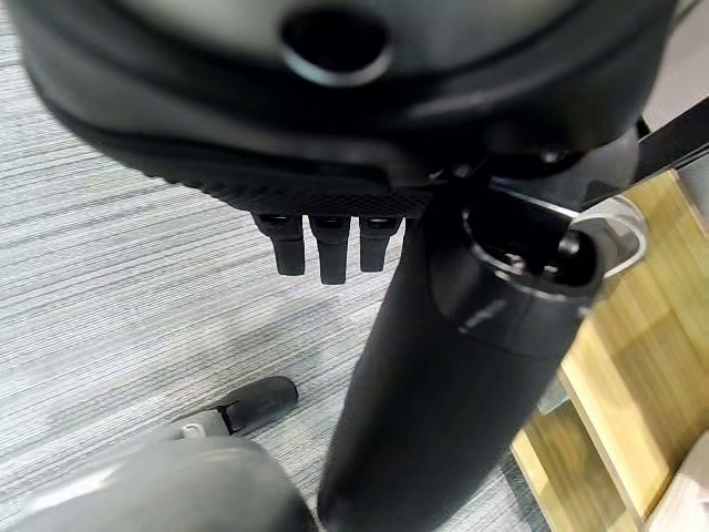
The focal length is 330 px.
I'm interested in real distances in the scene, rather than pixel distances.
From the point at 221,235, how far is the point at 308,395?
289 mm

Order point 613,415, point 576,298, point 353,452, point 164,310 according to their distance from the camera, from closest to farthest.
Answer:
1. point 576,298
2. point 353,452
3. point 613,415
4. point 164,310

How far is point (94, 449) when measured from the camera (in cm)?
45.2

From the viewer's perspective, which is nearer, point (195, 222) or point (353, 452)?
point (353, 452)

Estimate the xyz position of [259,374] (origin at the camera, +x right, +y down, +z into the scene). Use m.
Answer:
(-0.170, 0.147, 0.516)

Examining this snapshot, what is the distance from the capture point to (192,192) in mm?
533

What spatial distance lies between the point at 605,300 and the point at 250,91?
0.438m

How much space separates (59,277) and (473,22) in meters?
0.626

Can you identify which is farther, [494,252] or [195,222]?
[195,222]

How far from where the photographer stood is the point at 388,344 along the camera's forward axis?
0.063 meters

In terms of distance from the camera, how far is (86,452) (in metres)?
0.449

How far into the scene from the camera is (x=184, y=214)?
527 millimetres

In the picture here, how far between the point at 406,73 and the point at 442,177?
20 mm

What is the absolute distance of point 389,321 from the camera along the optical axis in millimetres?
63

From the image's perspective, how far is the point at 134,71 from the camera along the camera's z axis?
4.5cm

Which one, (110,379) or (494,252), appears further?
(110,379)

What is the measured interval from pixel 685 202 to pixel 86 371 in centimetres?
82.9

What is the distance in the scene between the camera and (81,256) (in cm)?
48.4

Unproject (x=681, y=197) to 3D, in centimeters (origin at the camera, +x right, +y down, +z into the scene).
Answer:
(40.0, -10.3, 42.8)

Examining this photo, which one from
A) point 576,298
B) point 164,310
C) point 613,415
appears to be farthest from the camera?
point 164,310

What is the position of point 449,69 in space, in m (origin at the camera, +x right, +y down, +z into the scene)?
(0.011, -0.028, 0.045)

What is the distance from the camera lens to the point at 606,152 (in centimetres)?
6.2

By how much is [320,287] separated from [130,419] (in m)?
0.324
